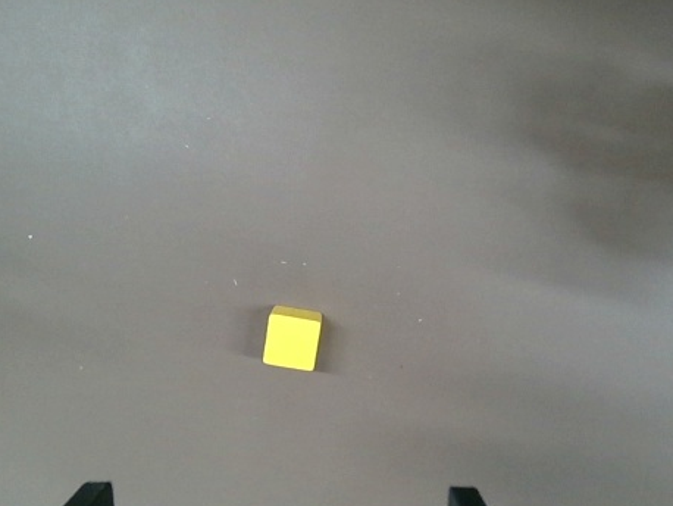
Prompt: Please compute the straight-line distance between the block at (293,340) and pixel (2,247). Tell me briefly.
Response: roughly 32.8 centimetres

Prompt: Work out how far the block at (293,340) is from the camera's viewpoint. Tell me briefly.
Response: Around 54.9 centimetres.

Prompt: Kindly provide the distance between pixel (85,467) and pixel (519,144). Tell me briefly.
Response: Just about 57.5 centimetres.

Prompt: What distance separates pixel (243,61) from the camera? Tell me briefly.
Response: It's about 57.0 centimetres away.

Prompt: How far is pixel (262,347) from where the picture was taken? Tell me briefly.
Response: Close to 59.4 centimetres.

